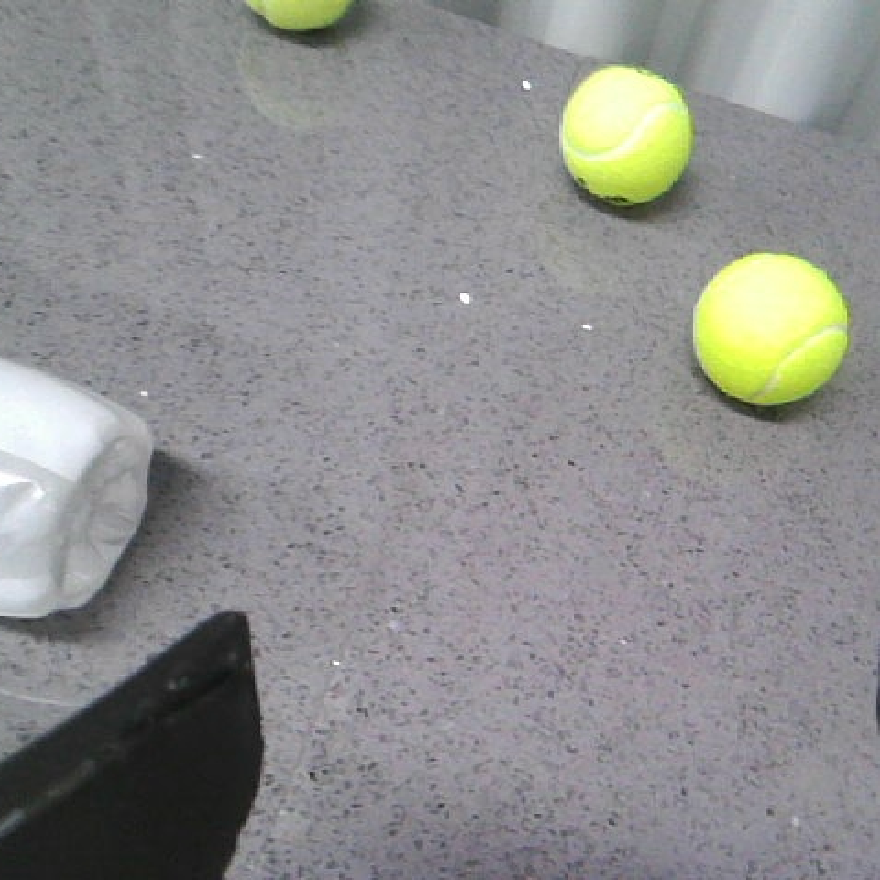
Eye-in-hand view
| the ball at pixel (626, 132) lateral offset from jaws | 0.030 meters right |
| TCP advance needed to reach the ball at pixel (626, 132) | 0.364 meters |
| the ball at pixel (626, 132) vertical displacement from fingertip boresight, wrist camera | 0.047 meters up |
